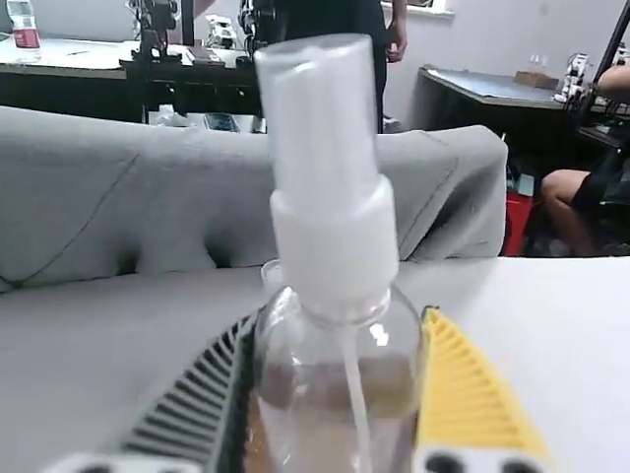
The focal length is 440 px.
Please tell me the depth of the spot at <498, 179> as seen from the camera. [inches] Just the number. 18.0
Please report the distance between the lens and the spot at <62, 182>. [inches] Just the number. 13.8
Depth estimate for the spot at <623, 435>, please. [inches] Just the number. 13.0
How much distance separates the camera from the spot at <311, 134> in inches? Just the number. 3.4
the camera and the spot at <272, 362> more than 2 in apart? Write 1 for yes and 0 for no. 1
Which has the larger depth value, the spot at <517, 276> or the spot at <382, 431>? spot at <517, 276>
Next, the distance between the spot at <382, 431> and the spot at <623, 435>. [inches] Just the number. 12.9
